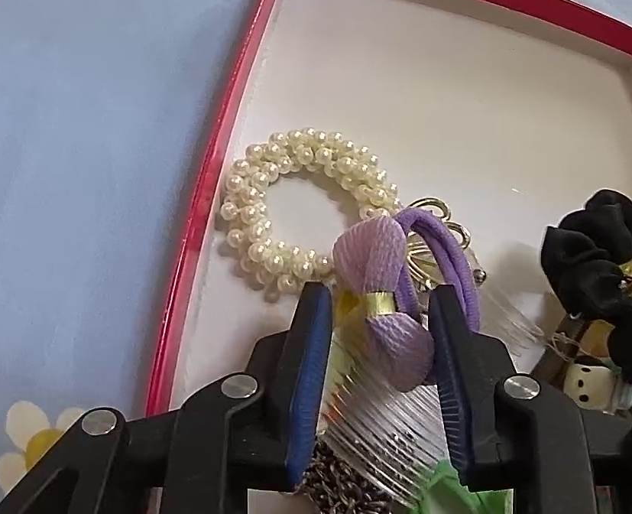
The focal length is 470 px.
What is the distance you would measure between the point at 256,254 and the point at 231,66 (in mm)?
86

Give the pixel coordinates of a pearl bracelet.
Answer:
(296,203)

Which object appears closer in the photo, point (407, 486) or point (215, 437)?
point (215, 437)

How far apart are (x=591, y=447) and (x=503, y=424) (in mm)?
16

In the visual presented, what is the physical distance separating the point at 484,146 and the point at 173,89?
13.0cm

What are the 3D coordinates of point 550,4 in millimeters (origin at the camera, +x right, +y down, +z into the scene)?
(121, -129, 198)

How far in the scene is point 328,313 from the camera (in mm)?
115

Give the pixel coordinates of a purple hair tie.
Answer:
(381, 287)

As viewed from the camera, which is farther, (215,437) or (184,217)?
(184,217)

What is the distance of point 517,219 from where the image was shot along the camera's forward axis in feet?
0.567

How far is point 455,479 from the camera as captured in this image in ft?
0.427

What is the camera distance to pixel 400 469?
0.427ft

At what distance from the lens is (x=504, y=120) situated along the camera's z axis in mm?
189

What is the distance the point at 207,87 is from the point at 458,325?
0.135 m

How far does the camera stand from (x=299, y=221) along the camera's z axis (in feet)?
0.530

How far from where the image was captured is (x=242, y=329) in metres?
0.147

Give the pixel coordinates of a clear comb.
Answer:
(387, 421)

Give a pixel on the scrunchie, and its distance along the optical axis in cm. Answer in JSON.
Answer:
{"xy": [623, 278], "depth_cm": 12.2}

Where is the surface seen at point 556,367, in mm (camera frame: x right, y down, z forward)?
(70, 36, 126)

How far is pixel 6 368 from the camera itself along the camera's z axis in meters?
0.131

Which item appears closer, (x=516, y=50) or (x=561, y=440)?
(x=561, y=440)
